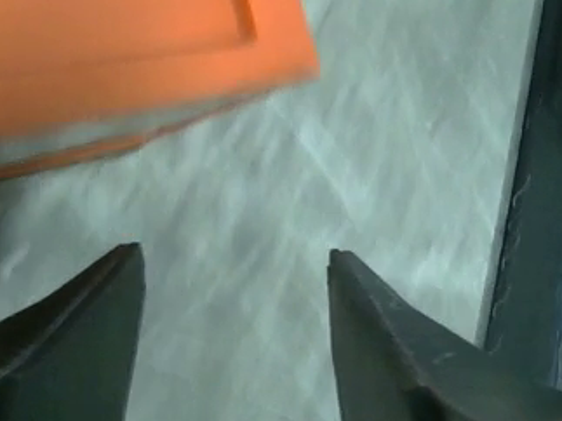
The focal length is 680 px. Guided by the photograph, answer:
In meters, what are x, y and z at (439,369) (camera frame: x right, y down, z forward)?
(0.019, 0.019, 0.084)

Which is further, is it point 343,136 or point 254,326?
point 343,136

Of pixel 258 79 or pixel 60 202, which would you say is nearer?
pixel 258 79

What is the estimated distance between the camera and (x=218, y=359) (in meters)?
0.283

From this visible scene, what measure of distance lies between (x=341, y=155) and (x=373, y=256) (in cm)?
5.3

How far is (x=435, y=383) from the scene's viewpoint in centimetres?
7.8

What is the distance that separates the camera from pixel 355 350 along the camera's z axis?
0.109 m

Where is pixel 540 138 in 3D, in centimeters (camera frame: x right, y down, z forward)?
(16.4, -4.6, 43.4)

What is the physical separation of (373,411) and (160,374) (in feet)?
0.615

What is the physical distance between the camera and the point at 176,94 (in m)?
0.116

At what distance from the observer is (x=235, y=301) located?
0.953ft

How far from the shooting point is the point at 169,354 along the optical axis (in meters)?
0.270

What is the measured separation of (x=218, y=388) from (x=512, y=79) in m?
0.274

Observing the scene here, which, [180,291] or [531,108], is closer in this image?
[180,291]

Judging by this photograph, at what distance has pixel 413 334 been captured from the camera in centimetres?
9.7

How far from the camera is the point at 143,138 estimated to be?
0.267 m

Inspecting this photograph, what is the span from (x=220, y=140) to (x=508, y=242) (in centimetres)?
20.3

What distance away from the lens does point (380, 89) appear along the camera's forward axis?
1.168ft

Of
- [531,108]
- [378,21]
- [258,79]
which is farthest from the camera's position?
[531,108]

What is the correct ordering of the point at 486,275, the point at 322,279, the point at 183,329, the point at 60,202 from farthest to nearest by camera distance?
1. the point at 486,275
2. the point at 322,279
3. the point at 183,329
4. the point at 60,202

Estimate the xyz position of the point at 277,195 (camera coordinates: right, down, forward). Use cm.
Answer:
(-0.2, -0.7, 30.9)

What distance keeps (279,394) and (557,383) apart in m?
0.205

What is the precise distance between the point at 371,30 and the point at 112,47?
266 mm
